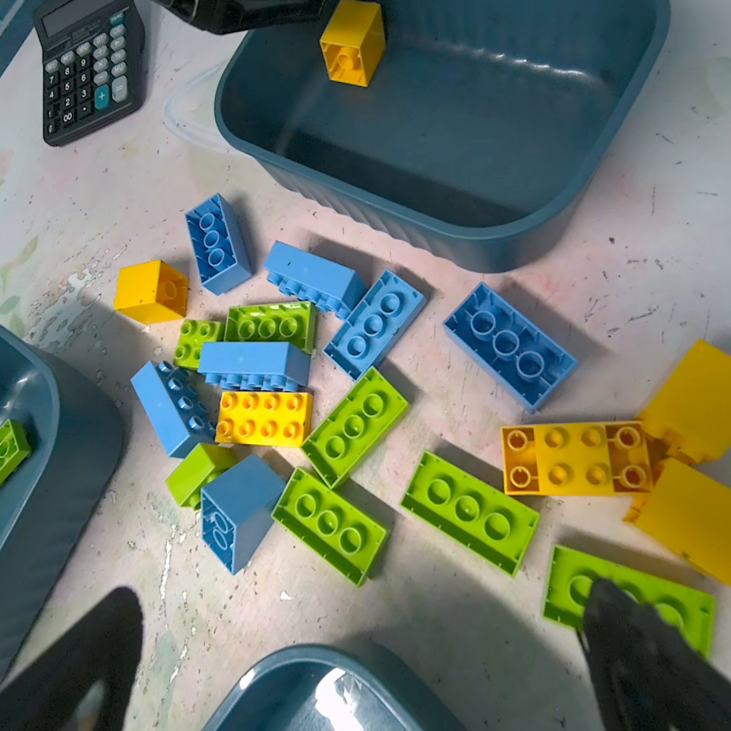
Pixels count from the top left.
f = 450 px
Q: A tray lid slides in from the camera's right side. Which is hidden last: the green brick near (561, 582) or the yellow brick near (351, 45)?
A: the yellow brick
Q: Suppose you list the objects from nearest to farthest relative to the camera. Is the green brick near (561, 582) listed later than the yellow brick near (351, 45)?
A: no
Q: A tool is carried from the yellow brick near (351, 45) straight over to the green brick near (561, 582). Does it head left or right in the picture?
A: right
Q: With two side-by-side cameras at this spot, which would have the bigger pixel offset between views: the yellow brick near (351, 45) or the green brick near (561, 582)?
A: the green brick
